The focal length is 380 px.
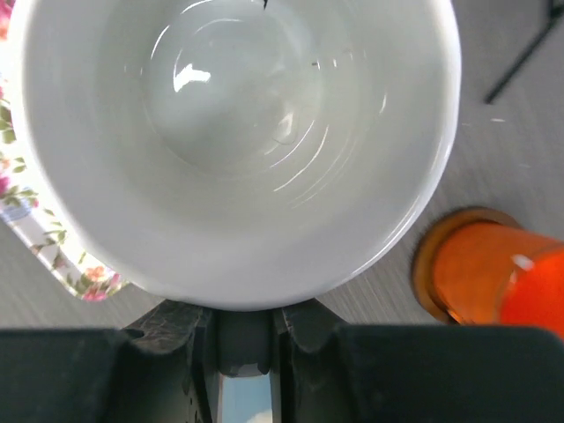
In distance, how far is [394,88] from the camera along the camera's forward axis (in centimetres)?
10.4

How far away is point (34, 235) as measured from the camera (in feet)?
0.893

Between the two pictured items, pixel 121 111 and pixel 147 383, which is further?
pixel 121 111

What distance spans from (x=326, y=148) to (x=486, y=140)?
0.257 metres

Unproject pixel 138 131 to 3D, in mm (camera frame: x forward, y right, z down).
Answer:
(125, -48, -27)

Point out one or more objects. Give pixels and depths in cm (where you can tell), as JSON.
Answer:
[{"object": "plain white ceramic mug", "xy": [236, 132]}, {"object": "round brown wooden coaster", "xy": [432, 256], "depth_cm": 33.3}]

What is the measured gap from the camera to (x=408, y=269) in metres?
0.343

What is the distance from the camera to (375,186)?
4.07 inches

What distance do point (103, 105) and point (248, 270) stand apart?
6.3cm

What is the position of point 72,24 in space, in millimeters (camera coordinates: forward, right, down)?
(87, -50, -45)

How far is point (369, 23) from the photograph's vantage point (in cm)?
10.7

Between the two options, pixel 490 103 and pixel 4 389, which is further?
pixel 490 103

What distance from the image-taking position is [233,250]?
0.105 m

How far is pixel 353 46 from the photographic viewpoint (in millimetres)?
117

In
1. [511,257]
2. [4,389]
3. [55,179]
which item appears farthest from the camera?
[511,257]

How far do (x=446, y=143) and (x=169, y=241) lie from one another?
0.073 m

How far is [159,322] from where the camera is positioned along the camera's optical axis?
0.081 meters

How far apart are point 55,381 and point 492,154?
1.203ft
